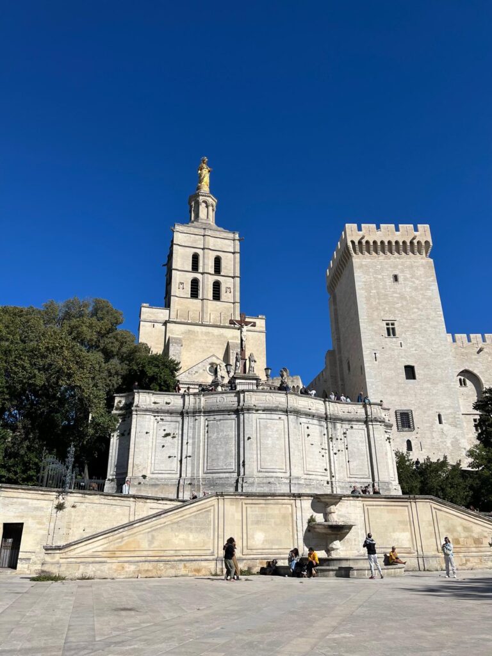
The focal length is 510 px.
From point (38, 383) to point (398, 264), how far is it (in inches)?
1534

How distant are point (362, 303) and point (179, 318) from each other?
20505 millimetres

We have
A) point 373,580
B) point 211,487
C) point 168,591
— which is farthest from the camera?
point 211,487

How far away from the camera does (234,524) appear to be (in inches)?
771

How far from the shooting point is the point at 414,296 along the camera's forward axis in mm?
51812

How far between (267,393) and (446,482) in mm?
16607

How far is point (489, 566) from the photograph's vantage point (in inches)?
866

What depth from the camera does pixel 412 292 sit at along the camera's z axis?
52031mm

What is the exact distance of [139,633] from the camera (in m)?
7.32

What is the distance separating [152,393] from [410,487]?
19.1 meters

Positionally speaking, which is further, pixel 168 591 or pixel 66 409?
pixel 66 409

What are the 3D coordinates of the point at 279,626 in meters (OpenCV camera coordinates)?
(0.53, 4.67, 7.98)

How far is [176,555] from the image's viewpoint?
1806 centimetres

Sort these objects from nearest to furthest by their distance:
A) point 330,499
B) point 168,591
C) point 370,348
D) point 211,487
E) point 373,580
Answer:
point 168,591
point 373,580
point 330,499
point 211,487
point 370,348

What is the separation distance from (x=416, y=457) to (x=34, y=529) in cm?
3392

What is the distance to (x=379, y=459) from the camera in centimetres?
3166

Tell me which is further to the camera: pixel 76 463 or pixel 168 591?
pixel 76 463

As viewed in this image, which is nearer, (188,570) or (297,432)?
(188,570)

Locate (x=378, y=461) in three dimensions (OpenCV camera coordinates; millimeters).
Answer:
(8181, 8260, 31562)

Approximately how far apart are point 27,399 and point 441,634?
2662 centimetres

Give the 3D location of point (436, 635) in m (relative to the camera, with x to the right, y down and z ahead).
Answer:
(2.64, 4.27, 7.07)

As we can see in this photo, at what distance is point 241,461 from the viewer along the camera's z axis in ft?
92.1

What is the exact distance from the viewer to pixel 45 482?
2259cm
